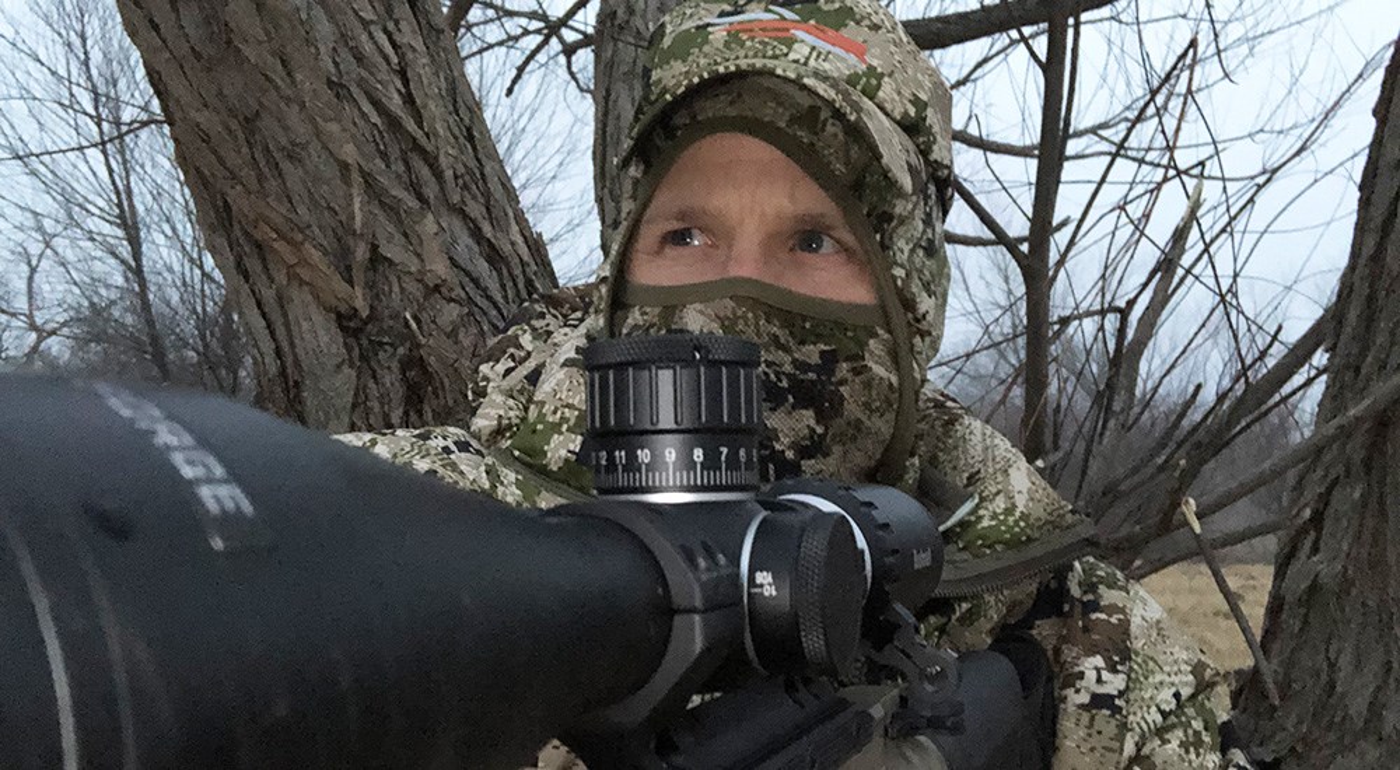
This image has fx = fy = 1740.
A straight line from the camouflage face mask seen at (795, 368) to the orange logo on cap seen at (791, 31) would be 7.9 inches long.
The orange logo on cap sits 40.4 inches from the camera.
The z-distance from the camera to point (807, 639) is 27.1 inches.
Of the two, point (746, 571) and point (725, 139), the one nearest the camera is point (746, 571).
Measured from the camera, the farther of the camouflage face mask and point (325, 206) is point (325, 206).
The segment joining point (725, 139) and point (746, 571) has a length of 15.2 inches.
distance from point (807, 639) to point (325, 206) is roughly 28.0 inches
